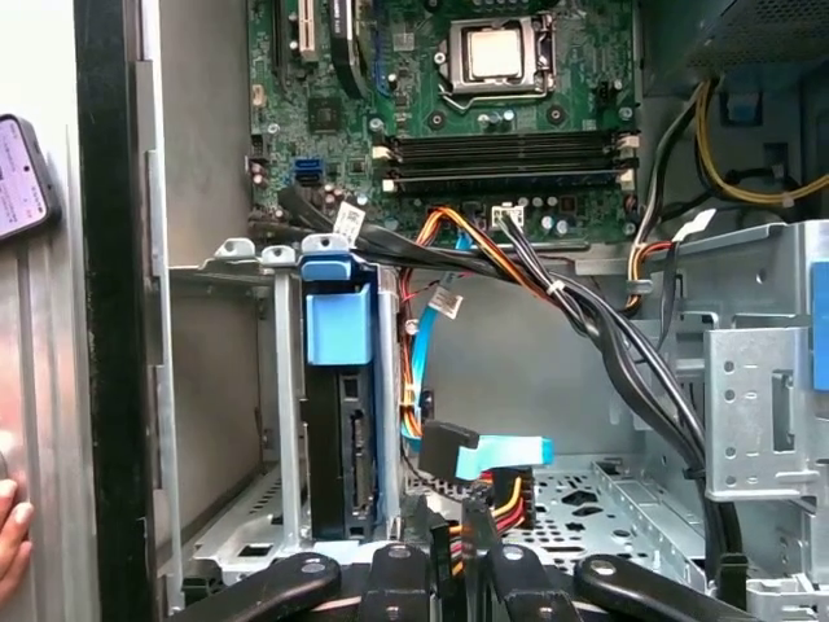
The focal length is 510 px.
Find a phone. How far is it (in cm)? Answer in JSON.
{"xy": [20, 174], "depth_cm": 34.2}
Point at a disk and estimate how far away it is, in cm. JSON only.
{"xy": [340, 458], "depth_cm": 19.4}
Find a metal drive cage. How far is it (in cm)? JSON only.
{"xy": [289, 388], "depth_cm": 19.3}
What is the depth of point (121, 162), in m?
0.173
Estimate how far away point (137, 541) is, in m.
0.176
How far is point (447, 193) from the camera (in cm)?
32.2
